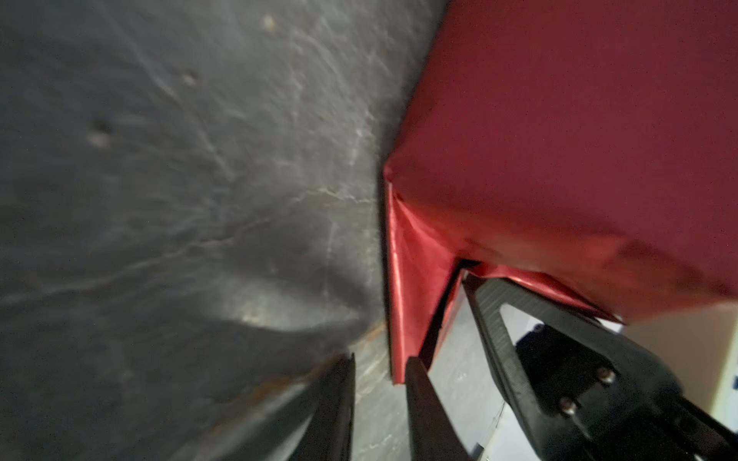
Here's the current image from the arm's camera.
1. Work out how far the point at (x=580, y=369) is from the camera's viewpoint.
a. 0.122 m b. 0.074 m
a
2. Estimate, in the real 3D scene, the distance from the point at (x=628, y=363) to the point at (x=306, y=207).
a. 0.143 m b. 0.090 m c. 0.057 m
a
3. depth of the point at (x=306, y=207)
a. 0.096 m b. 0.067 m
b
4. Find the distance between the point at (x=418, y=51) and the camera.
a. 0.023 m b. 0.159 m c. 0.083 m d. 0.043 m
c
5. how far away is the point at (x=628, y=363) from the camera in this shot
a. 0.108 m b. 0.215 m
a
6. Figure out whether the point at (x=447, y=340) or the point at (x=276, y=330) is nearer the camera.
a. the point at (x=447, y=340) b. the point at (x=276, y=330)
b
